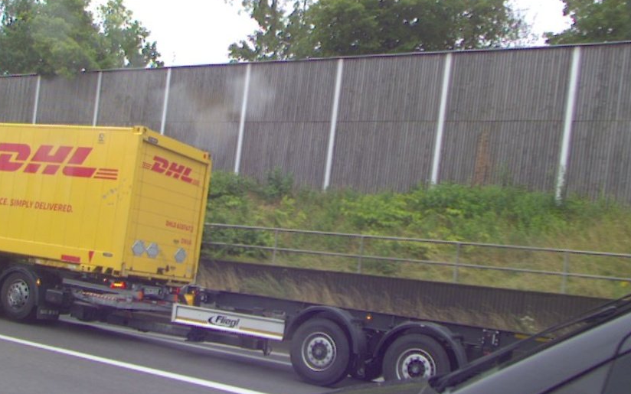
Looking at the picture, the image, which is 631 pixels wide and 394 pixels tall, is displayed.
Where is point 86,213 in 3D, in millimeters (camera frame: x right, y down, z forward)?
(-4429, 305, 14240)

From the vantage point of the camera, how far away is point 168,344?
48.7 feet

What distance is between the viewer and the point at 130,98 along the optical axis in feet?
108

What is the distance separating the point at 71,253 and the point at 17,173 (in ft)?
7.50

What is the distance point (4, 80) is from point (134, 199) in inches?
1053

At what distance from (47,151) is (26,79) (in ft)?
76.9

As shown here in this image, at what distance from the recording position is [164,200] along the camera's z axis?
13556 mm

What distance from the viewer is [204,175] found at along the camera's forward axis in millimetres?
14599

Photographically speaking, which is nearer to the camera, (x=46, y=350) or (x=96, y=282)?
(x=46, y=350)

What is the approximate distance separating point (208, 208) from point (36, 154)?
3742 millimetres

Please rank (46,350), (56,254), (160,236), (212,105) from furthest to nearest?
(212,105) → (56,254) → (160,236) → (46,350)

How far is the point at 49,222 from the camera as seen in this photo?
47.9 ft

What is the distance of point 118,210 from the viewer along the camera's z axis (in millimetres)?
13977

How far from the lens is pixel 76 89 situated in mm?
34449

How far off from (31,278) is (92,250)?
76.7 inches

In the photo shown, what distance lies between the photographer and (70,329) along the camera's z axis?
1521 centimetres

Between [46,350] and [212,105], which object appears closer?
[46,350]

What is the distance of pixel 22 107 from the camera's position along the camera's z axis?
118 ft

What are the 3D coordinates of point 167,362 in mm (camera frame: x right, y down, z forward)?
(-2425, 2582, 11923)

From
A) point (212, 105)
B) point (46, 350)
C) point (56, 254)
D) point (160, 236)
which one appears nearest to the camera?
point (46, 350)

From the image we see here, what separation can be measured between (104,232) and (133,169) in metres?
1.28

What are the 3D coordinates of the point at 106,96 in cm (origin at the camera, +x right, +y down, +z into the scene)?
(-942, -431, 3355)
